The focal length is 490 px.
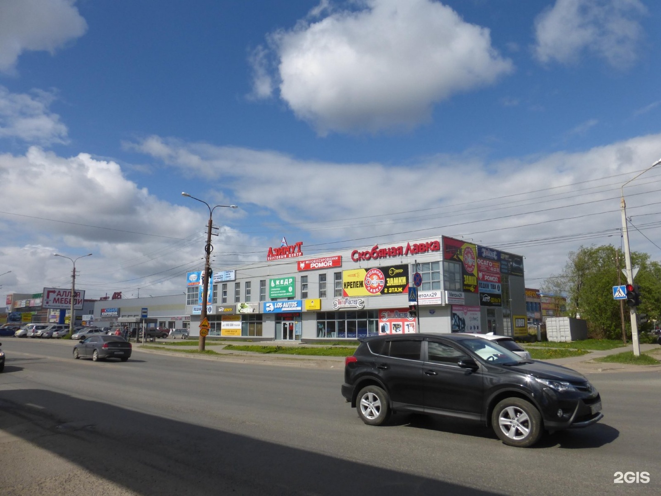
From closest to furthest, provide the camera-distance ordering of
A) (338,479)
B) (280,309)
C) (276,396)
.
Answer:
(338,479) → (276,396) → (280,309)

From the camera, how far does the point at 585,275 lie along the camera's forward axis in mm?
57562

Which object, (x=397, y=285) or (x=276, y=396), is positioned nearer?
(x=276, y=396)

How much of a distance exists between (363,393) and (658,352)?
3033 cm

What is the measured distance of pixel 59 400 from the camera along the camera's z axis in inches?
472

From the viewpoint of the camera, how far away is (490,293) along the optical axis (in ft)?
149

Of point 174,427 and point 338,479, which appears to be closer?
point 338,479

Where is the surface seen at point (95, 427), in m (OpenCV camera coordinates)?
(-4.25, 3.24, 8.78)

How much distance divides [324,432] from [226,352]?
27675mm

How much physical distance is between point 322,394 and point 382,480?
7.41 metres

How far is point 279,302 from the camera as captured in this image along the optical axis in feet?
169

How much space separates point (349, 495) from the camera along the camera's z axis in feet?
16.9

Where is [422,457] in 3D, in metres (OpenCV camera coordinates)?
(1.24, 2.82, 6.54)

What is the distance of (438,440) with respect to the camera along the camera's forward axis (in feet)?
24.5

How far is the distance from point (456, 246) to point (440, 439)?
3570 cm

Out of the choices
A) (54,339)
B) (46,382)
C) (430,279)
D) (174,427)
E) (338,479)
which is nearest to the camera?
(338,479)

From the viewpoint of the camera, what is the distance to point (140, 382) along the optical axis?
51.9ft

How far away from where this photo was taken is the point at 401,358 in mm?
8531

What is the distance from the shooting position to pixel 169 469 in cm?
622

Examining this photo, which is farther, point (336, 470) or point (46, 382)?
point (46, 382)

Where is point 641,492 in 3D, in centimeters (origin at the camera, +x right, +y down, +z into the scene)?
(327, 257, 511)

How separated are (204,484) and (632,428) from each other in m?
7.06

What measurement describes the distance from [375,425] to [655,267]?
198 feet
